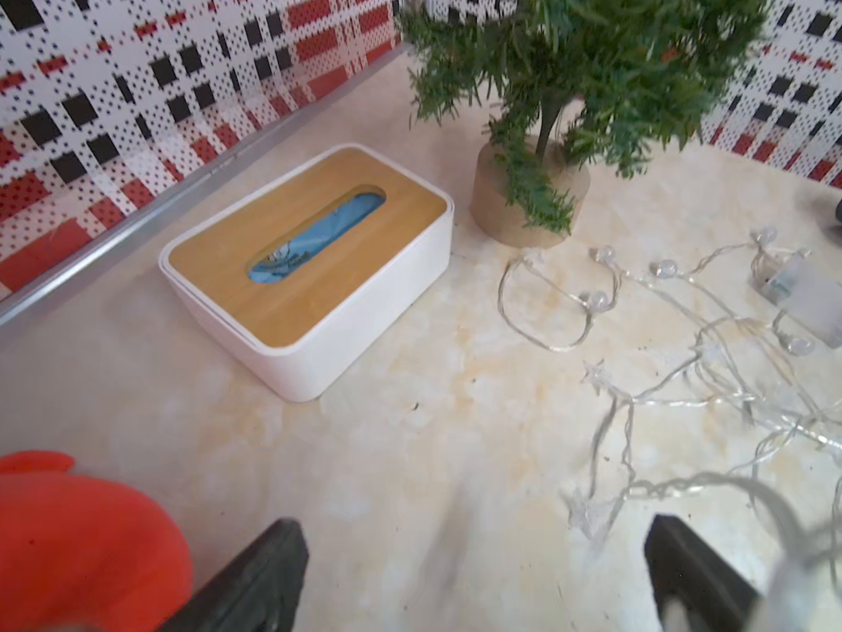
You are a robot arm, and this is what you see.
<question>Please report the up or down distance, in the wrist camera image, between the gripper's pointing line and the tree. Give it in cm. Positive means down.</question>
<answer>-11.3</answer>
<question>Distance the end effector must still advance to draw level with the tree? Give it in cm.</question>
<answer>19.5</answer>
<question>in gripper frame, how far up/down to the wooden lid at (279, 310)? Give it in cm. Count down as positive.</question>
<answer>2.6</answer>
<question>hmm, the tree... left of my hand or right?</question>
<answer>right</answer>
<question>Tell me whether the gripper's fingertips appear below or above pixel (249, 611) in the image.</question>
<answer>above</answer>
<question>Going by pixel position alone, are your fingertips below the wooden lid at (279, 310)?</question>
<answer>yes</answer>
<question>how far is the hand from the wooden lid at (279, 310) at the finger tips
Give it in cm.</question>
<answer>20.0</answer>
